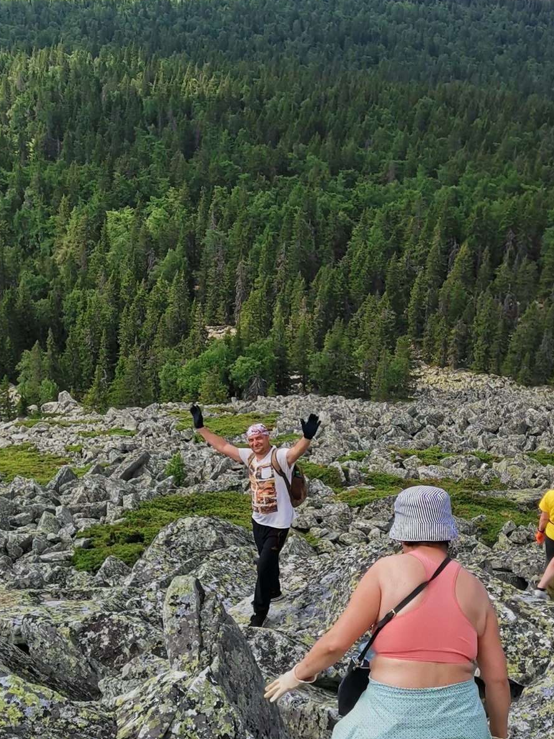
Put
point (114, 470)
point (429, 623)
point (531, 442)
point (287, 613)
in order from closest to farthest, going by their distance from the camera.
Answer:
point (429, 623) < point (287, 613) < point (114, 470) < point (531, 442)

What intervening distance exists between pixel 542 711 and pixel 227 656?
4559 mm

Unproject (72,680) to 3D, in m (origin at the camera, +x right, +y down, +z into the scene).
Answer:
(-3.04, 4.71, 14.84)

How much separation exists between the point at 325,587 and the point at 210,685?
8671 mm

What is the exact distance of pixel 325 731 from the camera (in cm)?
1236

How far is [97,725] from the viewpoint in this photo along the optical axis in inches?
476

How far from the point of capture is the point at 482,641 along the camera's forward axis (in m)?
8.95

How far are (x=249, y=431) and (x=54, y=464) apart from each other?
48.8 metres

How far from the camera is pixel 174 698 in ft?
37.7

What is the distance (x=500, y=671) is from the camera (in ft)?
29.8

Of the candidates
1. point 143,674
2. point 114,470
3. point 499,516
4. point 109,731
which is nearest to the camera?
point 109,731

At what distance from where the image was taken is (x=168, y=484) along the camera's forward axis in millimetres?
50489

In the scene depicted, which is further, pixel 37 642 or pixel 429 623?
pixel 37 642

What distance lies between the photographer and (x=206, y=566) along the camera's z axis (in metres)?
23.4

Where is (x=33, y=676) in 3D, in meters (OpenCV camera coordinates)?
(-3.43, 4.41, 14.13)

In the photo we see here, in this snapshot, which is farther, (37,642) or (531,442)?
(531,442)

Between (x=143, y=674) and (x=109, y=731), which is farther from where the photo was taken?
(x=143, y=674)

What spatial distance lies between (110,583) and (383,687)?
1732 cm

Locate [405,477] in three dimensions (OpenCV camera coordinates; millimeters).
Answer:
(7327, 6246, 54323)

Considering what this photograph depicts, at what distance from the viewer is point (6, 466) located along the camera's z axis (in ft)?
219

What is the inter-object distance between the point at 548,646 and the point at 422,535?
7721 mm

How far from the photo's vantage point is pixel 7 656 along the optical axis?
14053 mm

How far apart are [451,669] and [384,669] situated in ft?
2.00
